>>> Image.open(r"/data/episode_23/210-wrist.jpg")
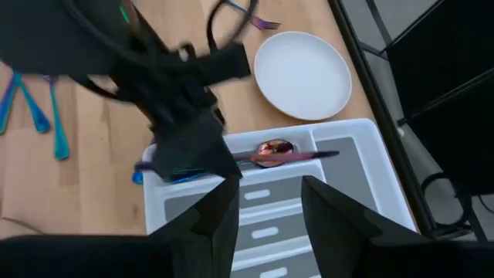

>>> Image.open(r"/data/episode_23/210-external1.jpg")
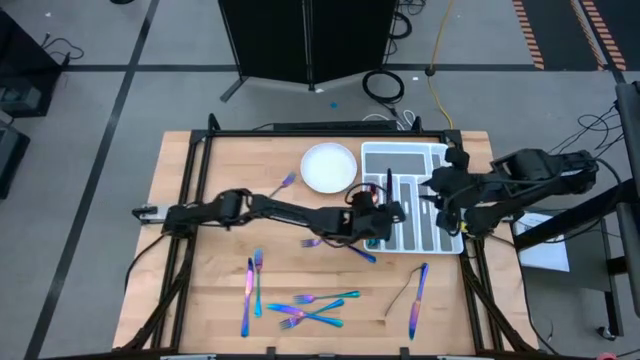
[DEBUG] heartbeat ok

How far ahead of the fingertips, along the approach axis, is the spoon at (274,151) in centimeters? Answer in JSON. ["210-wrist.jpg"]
{"answer_cm": 29}

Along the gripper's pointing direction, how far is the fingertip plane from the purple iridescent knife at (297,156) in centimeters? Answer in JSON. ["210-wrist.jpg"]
{"answer_cm": 29}

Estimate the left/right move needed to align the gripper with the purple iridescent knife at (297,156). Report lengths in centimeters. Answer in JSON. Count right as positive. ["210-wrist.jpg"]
{"right_cm": 7}

